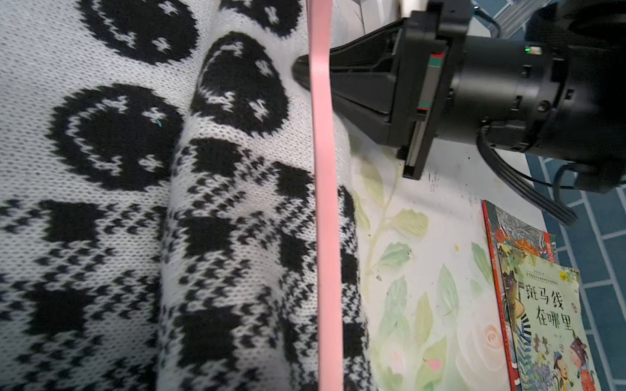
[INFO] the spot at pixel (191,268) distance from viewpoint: 12.3 centimeters
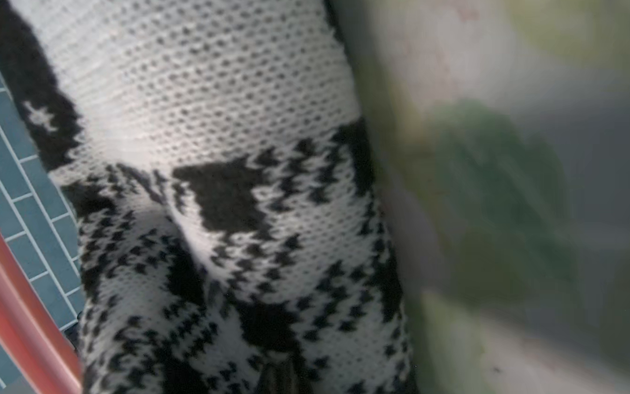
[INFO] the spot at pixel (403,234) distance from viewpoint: 10.3 centimeters
